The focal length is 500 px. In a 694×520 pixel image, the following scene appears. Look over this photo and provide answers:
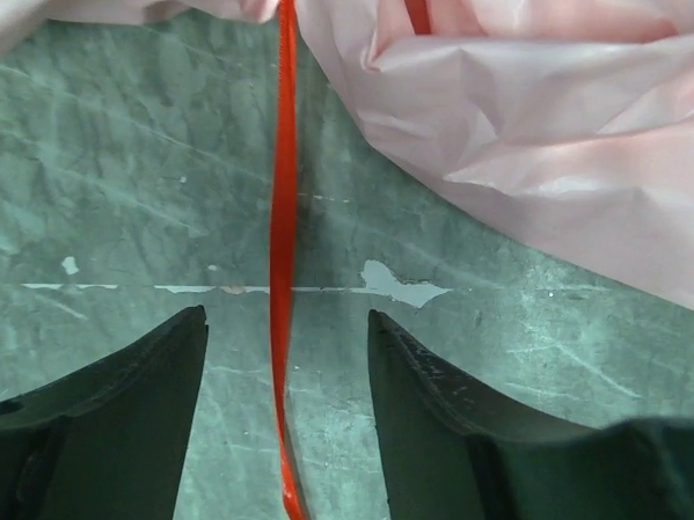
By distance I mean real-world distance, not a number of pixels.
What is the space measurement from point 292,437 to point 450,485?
0.476 feet

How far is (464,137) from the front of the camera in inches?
5.14

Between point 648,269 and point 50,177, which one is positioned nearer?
point 648,269

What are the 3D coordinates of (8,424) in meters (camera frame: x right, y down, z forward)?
(-0.044, 0.021, 0.061)

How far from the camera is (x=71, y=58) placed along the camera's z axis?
188 millimetres

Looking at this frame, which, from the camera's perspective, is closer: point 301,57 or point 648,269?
point 648,269

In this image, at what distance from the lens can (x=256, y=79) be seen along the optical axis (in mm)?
187

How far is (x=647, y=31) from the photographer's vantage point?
130 mm

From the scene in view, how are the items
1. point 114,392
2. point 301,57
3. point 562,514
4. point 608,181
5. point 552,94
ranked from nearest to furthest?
point 562,514
point 114,392
point 552,94
point 608,181
point 301,57

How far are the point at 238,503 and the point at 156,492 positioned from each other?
11.9 centimetres

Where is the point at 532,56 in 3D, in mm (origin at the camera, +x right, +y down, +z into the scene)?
(40, -45, 112)

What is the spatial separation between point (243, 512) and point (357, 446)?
5.7cm

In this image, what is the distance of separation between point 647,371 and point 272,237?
0.493ft

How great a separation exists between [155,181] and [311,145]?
0.063 meters

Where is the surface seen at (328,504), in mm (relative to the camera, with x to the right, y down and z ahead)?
(-8, 101, 205)

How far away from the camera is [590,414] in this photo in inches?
7.82

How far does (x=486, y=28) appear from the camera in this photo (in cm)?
12.6

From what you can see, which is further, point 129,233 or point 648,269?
point 129,233

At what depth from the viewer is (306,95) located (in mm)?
187

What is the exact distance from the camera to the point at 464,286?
0.194 metres

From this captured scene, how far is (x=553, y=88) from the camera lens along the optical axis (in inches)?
4.66

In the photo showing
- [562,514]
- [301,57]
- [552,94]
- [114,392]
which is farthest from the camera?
[301,57]

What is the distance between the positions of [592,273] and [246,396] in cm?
14.2
